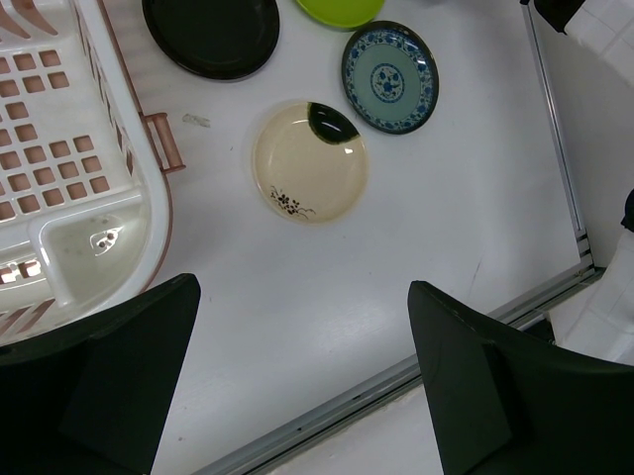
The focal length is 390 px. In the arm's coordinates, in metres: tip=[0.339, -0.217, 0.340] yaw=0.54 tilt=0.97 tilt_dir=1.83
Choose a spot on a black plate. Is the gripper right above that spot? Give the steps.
Black plate: at (219, 39)
Going straight down, the gripper lands at: (207, 262)
Error right in the image: about 0.007 m
Error up in the image: about 0.258 m
Image right, in the arm's axes = (cos(yaw), sin(yaw)) = (cos(0.54), sin(0.54)) = (0.858, 0.514)
Image up, in the arm's axes = (-sin(yaw), cos(yaw)) = (-0.514, 0.858)
Move = error right * image right + error up * image up = 0.007 * (0.858, 0.514) + 0.258 * (-0.514, 0.858) = (-0.127, 0.225) m
Target = tip + move = (0.339, -0.217) + (-0.127, 0.225) = (0.212, 0.008) m
Distance to move = sqrt((-0.127)^2 + 0.225^2) = 0.258 m
Lined up (within 0.02 m)? 0.258 >= 0.02, so no
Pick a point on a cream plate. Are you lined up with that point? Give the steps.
Cream plate: at (309, 152)
Going straight down, the gripper lands at: (207, 262)
Error right in the image: about 0.121 m
Error up in the image: about 0.137 m
Image right, in the arm's axes = (cos(yaw), sin(yaw)) = (cos(0.54), sin(0.54)) = (0.858, 0.514)
Image up, in the arm's axes = (-sin(yaw), cos(yaw)) = (-0.514, 0.858)
Move = error right * image right + error up * image up = 0.121 * (0.858, 0.514) + 0.137 * (-0.514, 0.858) = (0.033, 0.180) m
Target = tip + move = (0.339, -0.217) + (0.033, 0.180) = (0.372, -0.037) m
Distance to move = sqrt(0.033^2 + 0.180^2) = 0.183 m
Lined up (within 0.02 m)? 0.183 >= 0.02, so no
